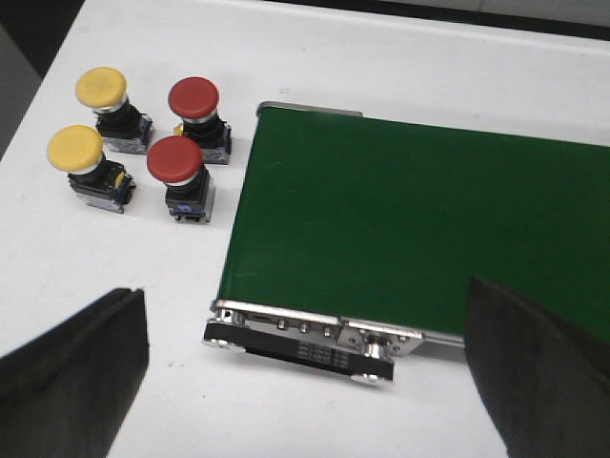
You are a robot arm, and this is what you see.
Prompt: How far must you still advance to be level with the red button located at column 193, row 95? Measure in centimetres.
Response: Looks like 26.6 centimetres.

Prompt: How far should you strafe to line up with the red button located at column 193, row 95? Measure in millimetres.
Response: Looks like 80 millimetres to the left.

